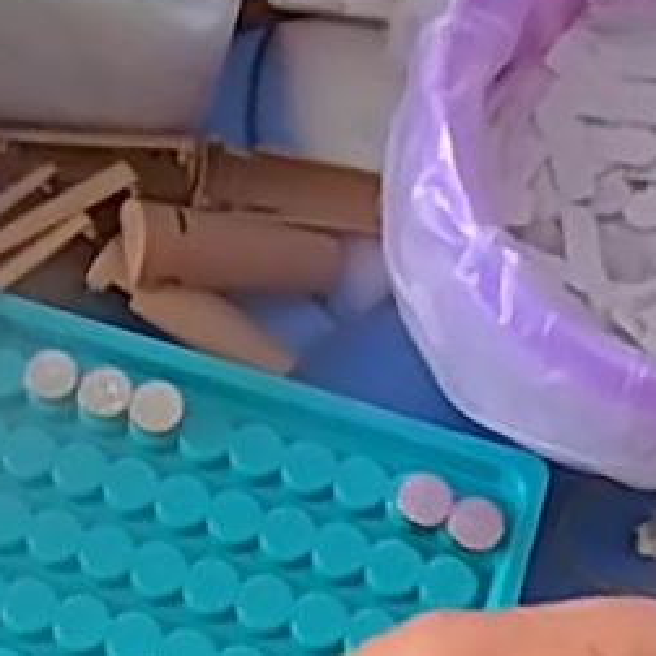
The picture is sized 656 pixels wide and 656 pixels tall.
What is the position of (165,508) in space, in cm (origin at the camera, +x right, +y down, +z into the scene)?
(-3.5, 3.9, 33.4)

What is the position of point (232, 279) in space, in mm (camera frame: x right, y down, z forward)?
(-22, -11, 358)

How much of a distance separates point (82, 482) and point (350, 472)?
0.189ft

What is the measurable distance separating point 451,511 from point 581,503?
36 millimetres

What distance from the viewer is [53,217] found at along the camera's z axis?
357 mm

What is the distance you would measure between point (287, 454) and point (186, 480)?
23mm

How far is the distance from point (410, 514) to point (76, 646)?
75 millimetres

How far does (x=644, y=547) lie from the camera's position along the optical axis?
1.140ft

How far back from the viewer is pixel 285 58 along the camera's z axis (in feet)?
1.317

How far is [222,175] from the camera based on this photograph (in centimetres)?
37.9

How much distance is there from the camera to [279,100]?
0.397 m

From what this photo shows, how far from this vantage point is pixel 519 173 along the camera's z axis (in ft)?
1.075

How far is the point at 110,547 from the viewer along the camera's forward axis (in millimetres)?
330

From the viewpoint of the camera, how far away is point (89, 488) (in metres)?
0.336

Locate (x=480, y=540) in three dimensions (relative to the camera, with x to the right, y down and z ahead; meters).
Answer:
(0.032, 0.044, 0.332)

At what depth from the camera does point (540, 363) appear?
280mm

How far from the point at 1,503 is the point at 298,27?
14.8 centimetres
